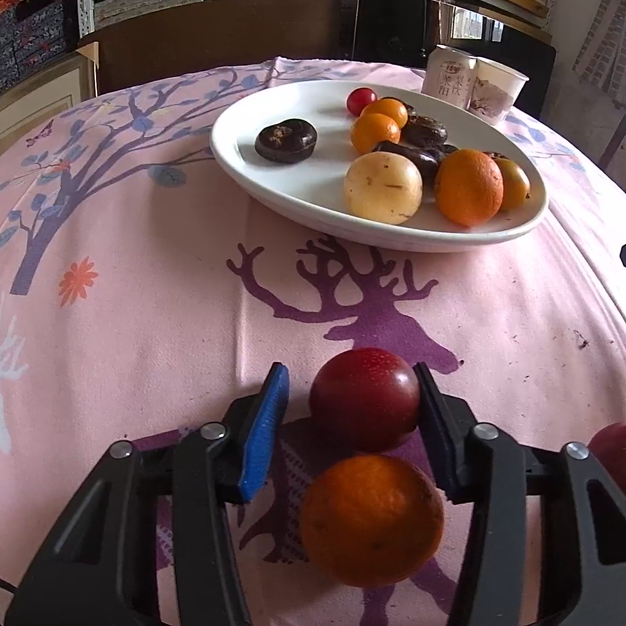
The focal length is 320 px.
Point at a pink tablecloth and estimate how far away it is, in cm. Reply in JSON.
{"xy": [145, 263], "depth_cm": 15.3}
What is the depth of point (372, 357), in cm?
10.4
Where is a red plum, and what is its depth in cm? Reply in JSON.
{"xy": [364, 399], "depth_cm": 9.6}
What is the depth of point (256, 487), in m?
0.071
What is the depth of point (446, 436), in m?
0.078
